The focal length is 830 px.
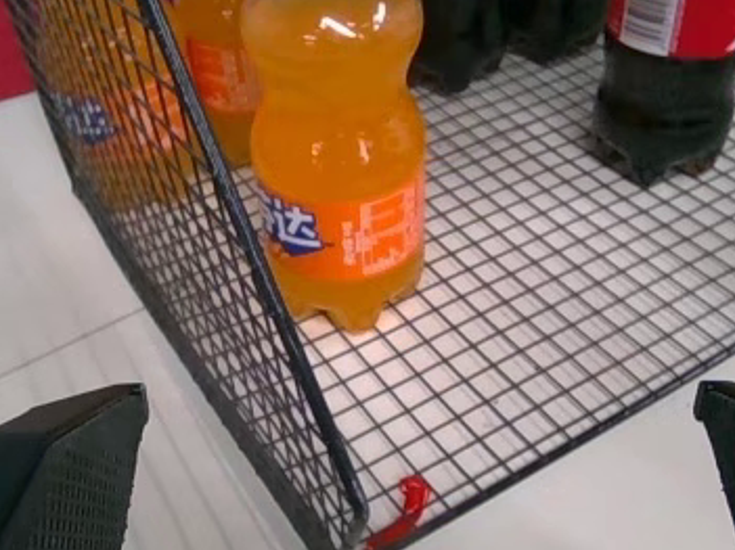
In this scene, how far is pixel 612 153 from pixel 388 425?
191mm

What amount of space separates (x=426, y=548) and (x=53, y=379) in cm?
15.5

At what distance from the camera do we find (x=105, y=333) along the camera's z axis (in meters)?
0.322

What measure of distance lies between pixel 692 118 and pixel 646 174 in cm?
3.2

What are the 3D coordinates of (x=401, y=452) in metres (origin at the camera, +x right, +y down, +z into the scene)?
(0.011, 0.060, 0.272)

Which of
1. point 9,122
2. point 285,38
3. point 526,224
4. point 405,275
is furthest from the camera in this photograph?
point 9,122

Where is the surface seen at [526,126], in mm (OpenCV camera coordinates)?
(79, -73, 416)

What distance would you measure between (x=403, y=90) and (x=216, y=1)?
11.5 cm

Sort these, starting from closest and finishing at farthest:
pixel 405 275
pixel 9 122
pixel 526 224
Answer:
1. pixel 405 275
2. pixel 526 224
3. pixel 9 122

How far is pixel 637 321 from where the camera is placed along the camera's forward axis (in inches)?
12.33

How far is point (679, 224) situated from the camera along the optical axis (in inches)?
13.98

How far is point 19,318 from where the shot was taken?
33.2 cm

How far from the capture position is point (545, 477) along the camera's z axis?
0.261 meters

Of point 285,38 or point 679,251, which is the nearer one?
point 285,38

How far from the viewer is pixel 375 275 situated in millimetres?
295

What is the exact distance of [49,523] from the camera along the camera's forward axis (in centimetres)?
7.2

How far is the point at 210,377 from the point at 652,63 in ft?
0.698

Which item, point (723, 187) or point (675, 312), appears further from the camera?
point (723, 187)

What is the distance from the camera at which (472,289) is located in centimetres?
33.2

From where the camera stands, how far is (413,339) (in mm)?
313

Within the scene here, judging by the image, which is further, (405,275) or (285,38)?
(405,275)

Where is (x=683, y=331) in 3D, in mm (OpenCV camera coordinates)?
(118, 22, 307)

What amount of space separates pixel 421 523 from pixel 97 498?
7.06 inches
